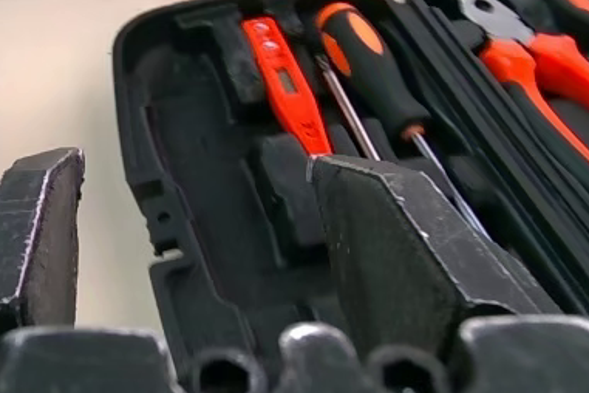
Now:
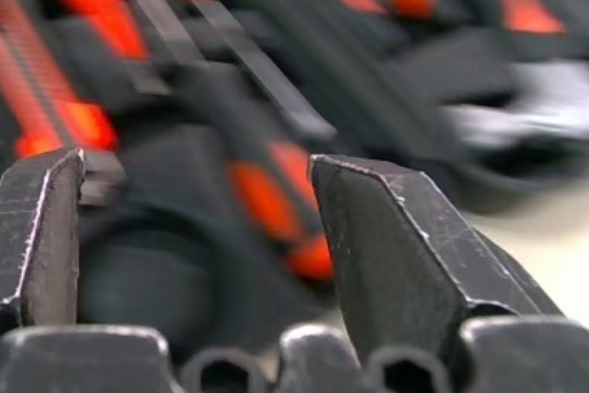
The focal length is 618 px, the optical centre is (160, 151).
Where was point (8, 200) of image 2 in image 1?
on the gripper
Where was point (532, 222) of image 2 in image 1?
out of view
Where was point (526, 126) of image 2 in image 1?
out of view
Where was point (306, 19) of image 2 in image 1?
[529, 178]
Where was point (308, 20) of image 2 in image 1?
[531, 180]
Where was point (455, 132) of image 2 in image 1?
out of view
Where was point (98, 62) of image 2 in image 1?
[293, 185]
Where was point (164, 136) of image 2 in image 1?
hidden
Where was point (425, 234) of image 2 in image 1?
on the gripper
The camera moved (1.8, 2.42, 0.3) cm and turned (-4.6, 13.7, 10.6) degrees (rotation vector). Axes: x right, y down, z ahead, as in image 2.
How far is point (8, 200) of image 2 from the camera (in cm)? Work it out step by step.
Match in image 1: it moves with the camera, so can't triangulate
Estimated depth ~ 7.6 cm
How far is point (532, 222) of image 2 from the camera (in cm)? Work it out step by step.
Match in image 1: out of view, so can't triangulate
Estimated depth ~ 22.5 cm
